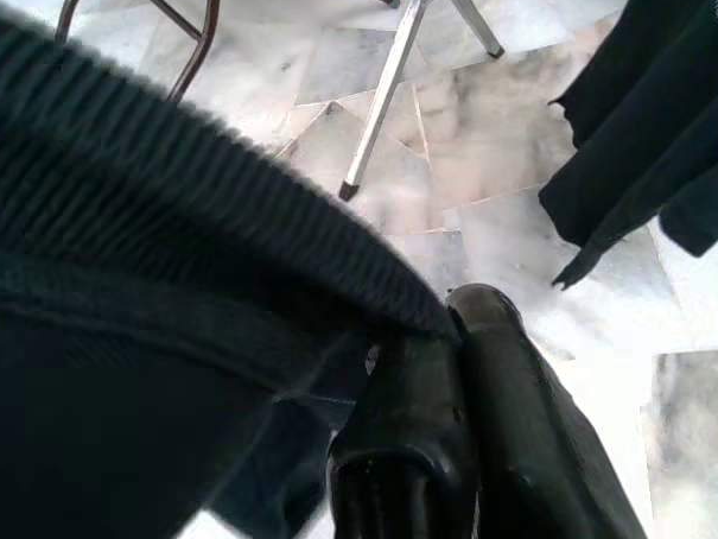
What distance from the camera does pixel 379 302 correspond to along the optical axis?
68mm

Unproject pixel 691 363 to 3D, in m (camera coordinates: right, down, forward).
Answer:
(0.495, 0.140, 0.708)

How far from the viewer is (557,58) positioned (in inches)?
38.31

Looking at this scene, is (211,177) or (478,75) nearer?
(211,177)

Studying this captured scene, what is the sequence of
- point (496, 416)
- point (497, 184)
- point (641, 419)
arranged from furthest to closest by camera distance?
point (497, 184)
point (641, 419)
point (496, 416)

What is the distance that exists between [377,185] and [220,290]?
82.7 cm

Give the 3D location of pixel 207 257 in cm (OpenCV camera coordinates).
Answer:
(-2.2, -0.2, 6.9)

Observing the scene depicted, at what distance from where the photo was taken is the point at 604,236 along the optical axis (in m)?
0.527

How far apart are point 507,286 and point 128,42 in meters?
0.967

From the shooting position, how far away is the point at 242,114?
3.165ft

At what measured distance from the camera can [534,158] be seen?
879mm

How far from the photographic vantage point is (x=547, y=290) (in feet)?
2.544

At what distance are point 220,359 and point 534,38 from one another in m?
1.122

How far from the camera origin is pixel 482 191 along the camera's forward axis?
0.860m

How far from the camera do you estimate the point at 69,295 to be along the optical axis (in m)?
0.065

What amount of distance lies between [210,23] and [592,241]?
718mm

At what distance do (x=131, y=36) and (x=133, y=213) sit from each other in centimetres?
123.6

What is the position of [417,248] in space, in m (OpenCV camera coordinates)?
(0.100, -0.035, 0.825)

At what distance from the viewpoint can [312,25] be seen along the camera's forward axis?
1055mm

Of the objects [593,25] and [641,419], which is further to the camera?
[593,25]

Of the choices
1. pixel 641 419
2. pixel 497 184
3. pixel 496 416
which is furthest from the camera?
pixel 497 184

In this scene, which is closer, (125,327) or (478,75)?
(125,327)

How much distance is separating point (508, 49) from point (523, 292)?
54.1cm
